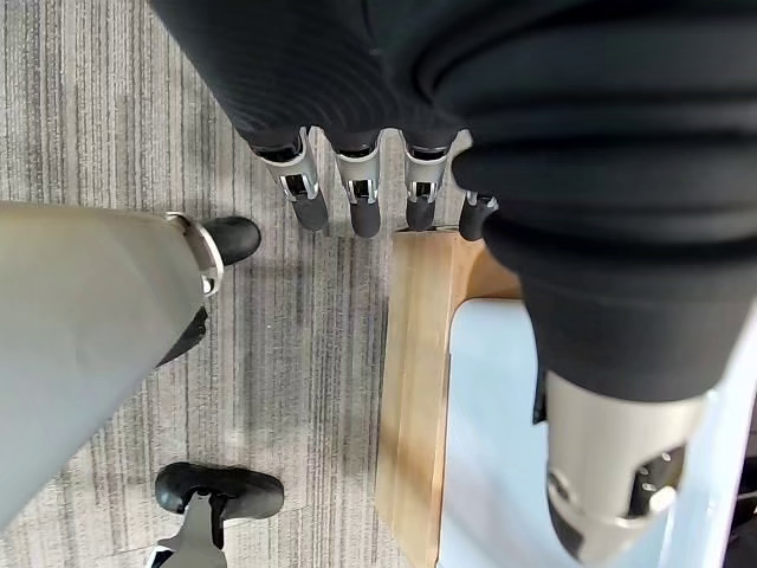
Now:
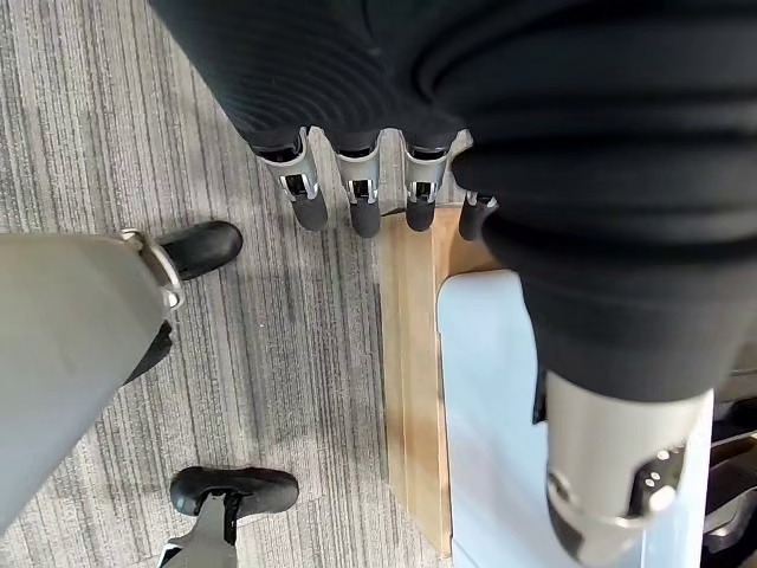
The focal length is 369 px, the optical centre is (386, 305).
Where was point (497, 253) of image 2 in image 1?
on the gripper
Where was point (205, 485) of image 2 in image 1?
[191, 483]
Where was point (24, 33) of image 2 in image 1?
[72, 11]
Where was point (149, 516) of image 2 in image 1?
[130, 509]
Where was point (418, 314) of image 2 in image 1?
[427, 333]
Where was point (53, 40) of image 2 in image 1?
[101, 22]
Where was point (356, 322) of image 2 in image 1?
[361, 333]
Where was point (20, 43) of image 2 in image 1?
[67, 20]
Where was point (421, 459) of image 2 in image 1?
[412, 480]
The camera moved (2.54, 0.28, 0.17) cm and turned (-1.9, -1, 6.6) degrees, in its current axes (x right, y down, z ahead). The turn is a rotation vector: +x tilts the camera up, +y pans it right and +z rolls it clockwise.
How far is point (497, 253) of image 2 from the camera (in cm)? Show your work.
Match in image 1: it moves with the camera, so can't triangulate
Estimated depth ≈ 7.2 cm
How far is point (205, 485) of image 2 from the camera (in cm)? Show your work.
Match in image 1: (191, 483)
Lens distortion: small
Without the rotation = (191, 483) rotated by (1.9, 1, -6.6) degrees = (223, 487)
Disparity in x = 223 - 205 = 18 px
Pixels from centre = 223 - 386 = -163 px
Depth = (focal length · move right - pixels from centre · move ahead) / disparity = (369 · 2.54 - (-163) · 0.17) / 18 = (937.26 - (-27.71)) / 18 = 964.97 / 18 = 53.6 cm
